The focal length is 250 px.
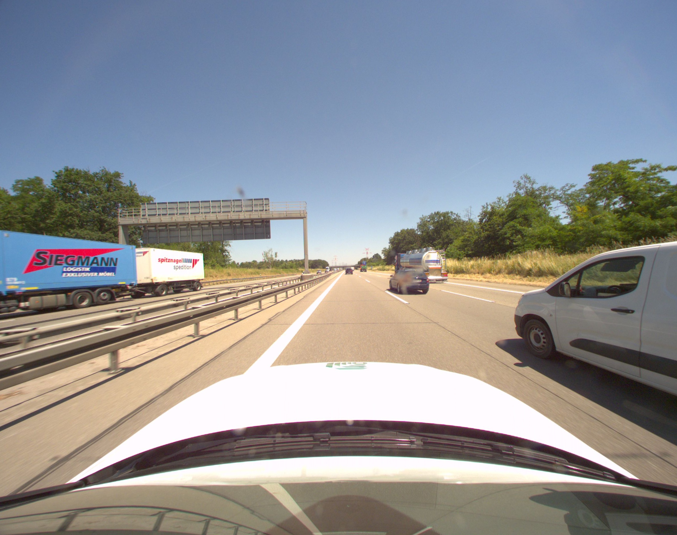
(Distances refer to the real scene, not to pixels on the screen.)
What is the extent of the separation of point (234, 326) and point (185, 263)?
21.6 m

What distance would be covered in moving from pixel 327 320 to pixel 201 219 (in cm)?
2542

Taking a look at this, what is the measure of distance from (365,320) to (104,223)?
48.4m

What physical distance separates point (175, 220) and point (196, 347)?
27.5 m

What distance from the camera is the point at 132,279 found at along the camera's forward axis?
59.8 feet

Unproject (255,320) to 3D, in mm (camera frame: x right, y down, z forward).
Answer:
(-2641, 1613, 7595)

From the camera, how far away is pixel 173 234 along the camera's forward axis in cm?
2838

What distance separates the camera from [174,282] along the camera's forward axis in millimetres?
22997

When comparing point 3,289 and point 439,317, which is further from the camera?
point 3,289

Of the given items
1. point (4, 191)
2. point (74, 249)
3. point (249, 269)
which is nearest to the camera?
point (74, 249)

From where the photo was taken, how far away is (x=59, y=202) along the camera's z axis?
32.6 meters

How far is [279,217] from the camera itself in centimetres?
2714

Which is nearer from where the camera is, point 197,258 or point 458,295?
point 458,295

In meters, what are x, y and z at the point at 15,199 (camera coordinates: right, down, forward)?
(-42.63, -8.51, 32.91)

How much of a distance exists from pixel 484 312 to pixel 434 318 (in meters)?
2.16

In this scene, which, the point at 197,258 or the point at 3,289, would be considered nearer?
the point at 3,289

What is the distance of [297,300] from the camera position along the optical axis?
12.5 meters

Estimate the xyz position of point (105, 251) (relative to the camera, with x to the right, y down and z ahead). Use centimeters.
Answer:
(-1544, -96, 1642)

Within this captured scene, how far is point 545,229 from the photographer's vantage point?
3014 centimetres

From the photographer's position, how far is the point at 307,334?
5.91 m

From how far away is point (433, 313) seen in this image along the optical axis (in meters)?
8.41

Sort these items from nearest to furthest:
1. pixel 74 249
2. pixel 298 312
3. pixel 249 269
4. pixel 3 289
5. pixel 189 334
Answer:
1. pixel 189 334
2. pixel 298 312
3. pixel 3 289
4. pixel 74 249
5. pixel 249 269

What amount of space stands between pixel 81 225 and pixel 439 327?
49.2m
